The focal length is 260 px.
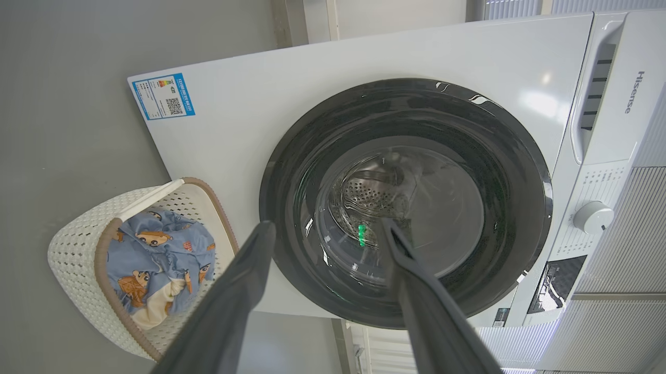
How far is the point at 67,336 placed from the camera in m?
0.322

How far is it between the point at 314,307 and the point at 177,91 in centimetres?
50.5

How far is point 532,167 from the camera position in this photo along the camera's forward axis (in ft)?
1.053

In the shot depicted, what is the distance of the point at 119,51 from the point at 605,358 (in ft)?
9.316

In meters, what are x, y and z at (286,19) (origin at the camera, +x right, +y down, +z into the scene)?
(-0.153, -0.554, 0.861)

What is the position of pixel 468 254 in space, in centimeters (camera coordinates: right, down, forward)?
(23.6, 12.7, 44.0)

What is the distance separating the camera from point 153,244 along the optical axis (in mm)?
376

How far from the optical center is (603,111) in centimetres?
30.9

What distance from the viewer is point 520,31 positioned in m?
0.284

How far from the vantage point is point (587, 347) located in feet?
5.098

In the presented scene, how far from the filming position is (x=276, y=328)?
947 millimetres

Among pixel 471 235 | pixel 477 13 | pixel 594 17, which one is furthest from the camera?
pixel 477 13

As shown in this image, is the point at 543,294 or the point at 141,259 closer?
the point at 141,259

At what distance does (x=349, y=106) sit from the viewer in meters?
0.329

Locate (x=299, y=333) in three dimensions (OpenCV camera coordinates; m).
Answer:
(-0.145, 0.691, 1.160)

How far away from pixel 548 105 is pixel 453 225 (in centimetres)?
22.3

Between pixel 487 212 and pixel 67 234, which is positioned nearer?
pixel 67 234

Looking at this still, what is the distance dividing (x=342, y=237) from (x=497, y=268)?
26.8 cm

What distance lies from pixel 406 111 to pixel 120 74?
1.483 ft

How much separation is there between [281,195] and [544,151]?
38.3cm

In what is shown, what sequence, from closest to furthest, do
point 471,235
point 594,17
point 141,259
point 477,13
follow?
point 594,17, point 141,259, point 471,235, point 477,13

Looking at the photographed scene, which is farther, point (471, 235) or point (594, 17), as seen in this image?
point (471, 235)

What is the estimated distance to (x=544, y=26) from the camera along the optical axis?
0.277m
